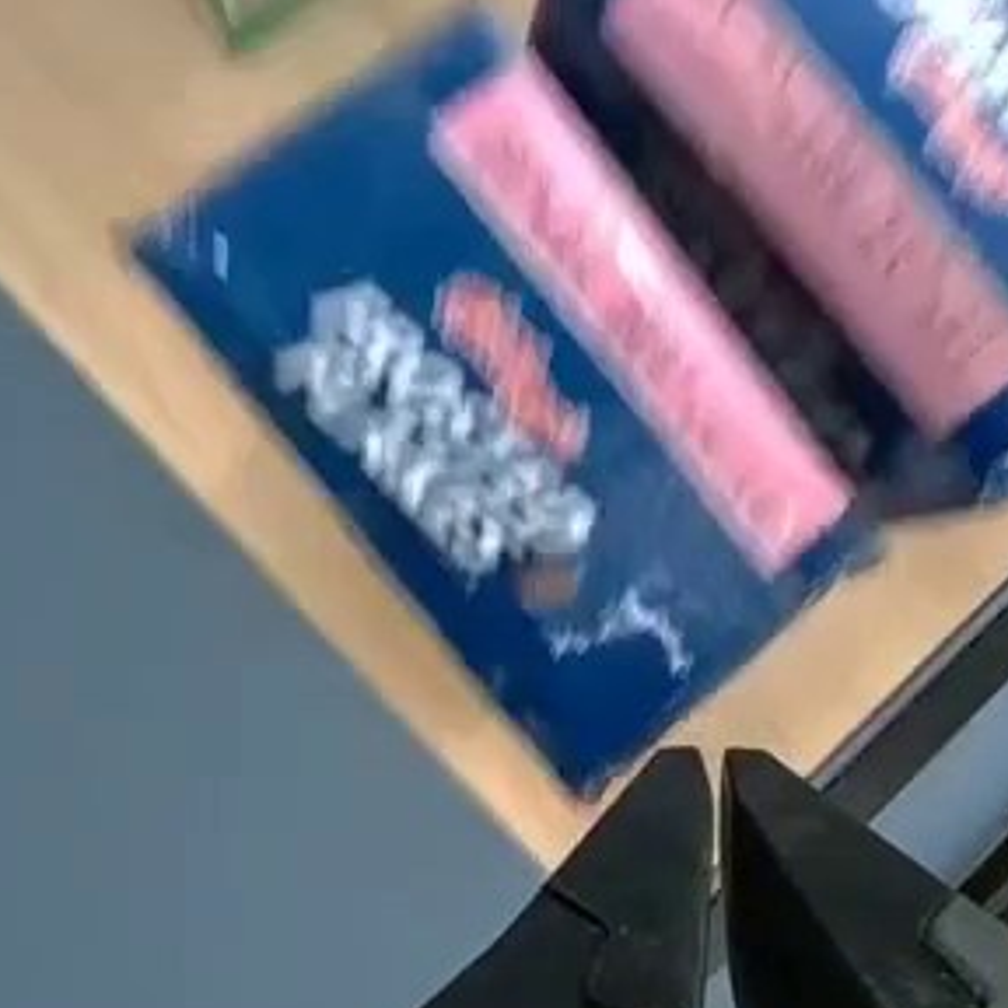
### If you measured the pink label at pixel column 512, row 145 with a tape, what would you get along its longest side?
(a) 1.4 cm
(b) 5.6 cm
(c) 11.2 cm
(d) 2.8 cm
(b)

### From the camera, how far is the pink label at pixel column 512, row 145?
(a) 11.1 cm
(b) 18.6 cm
(a)

